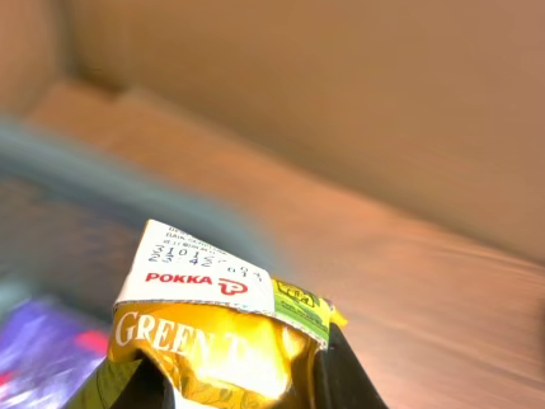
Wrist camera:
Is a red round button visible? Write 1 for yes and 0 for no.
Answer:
0
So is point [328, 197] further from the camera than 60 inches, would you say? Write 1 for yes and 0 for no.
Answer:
0
